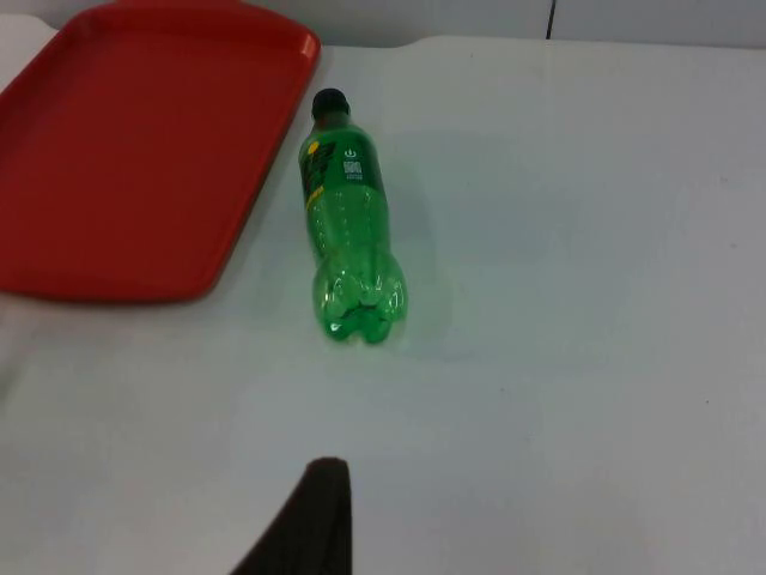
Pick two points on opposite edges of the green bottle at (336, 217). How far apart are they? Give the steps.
Physical size ~ 5.6 cm
Edge pixels: (307, 220), (387, 212)
Size in pixels = sqrt((387 - 307)**2 + (220 - 212)**2) = 80 px
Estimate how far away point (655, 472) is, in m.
0.424
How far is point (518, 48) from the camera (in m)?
0.717
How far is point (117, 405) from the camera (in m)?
0.458
